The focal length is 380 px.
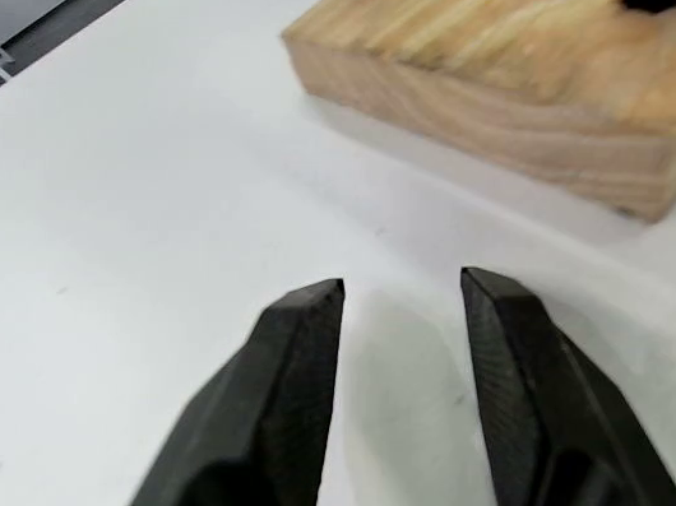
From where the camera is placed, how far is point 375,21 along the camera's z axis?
0.514ft

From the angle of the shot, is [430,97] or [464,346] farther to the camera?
[430,97]

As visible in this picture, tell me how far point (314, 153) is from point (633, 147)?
0.379ft

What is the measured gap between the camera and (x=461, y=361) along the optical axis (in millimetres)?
92

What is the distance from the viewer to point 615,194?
0.10 meters

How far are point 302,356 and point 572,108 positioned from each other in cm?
8.5

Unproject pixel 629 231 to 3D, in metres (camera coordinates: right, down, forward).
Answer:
(0.075, -0.006, 0.093)

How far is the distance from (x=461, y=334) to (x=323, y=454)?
0.04 meters

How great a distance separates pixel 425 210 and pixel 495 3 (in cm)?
7.4

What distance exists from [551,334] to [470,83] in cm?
8.1

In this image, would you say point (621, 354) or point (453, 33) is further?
point (453, 33)

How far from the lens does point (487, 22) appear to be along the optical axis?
0.12 metres

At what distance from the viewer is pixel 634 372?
0.08 meters

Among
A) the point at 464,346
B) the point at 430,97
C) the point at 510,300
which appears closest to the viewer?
the point at 510,300

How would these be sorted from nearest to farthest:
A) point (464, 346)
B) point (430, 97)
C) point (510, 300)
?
1. point (510, 300)
2. point (464, 346)
3. point (430, 97)

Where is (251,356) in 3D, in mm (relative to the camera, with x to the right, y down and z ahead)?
(-14, 17, 64)

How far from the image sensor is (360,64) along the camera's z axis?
0.493ft

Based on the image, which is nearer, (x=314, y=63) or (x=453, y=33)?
(x=453, y=33)

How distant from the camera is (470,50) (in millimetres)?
119

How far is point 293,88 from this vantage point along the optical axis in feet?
0.67

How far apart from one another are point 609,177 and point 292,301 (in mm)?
86

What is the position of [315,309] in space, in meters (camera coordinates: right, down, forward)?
(-0.004, 0.011, 0.075)

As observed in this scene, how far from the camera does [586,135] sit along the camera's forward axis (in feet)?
0.30
